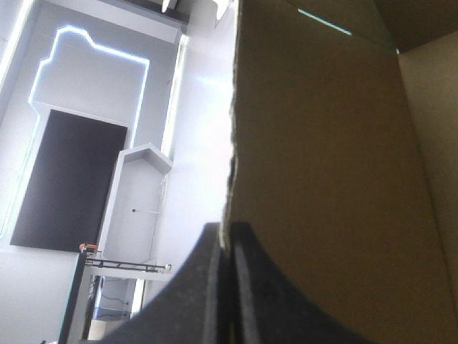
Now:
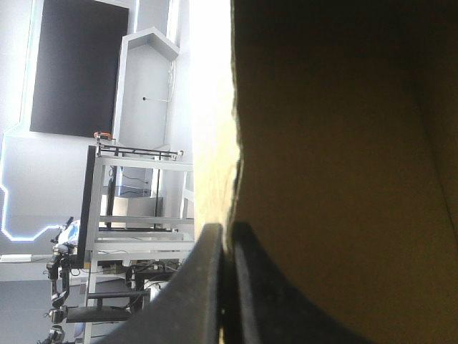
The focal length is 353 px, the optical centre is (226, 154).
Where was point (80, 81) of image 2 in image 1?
[71, 193]
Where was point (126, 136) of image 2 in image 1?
[111, 250]
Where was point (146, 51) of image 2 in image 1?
[140, 166]
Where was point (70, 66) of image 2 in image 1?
[63, 179]
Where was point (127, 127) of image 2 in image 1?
[113, 241]
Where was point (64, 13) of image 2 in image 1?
[65, 131]
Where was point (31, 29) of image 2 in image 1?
[30, 145]
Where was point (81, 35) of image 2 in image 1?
[78, 151]
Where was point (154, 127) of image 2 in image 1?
[142, 240]
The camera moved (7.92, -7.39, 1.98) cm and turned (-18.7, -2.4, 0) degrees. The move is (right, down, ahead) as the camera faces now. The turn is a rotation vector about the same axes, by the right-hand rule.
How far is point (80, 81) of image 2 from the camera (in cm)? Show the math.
Same point in image 1: (71, 193)
Lens distortion: small
Corrected for the turn = (71, 193) rotated by (18.7, 2.4, 0) degrees = (86, 77)
Parallax in x = 86 - 80 = 6 px, too small to triangulate
Depth: about 513.7 cm
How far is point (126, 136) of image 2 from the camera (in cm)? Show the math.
Same point in image 1: (111, 250)
Lens distortion: small
Corrected for the turn = (111, 250) rotated by (18.7, 2.4, 0) degrees = (131, 132)
Parallax in x = 131 - 126 = 5 px, too small to triangulate
Depth: about 524.1 cm
